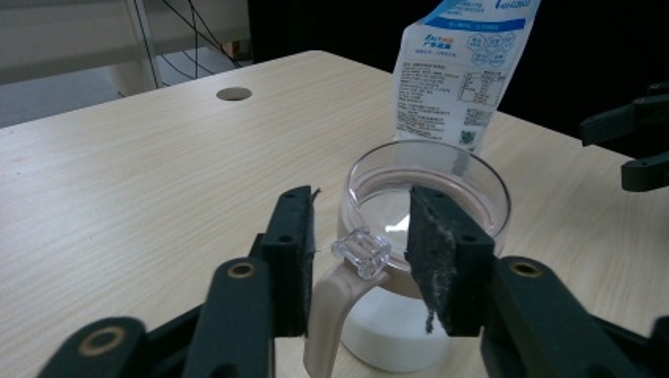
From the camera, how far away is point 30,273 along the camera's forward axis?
22.8 cm

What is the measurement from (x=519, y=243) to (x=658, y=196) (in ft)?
0.65

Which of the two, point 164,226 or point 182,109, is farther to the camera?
point 182,109

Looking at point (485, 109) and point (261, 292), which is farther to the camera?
point (485, 109)

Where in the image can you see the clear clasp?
(362, 254)

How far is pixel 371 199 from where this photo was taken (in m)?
0.18

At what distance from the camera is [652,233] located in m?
0.30

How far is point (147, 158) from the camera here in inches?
13.48

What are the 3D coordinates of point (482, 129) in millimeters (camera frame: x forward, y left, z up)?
(286, -125, 49)

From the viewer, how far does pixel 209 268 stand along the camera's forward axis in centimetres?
24.2

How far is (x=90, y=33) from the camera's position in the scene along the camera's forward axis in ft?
3.36

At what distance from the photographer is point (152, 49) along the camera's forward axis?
1.16m

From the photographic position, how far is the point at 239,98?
1.535 ft

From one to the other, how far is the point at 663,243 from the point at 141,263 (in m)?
0.42

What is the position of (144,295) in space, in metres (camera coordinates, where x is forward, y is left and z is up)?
(0.222, 0.123, -0.070)

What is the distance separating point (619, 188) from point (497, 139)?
0.13 m

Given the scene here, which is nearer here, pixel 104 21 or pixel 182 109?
pixel 182 109

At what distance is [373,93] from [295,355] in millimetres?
404
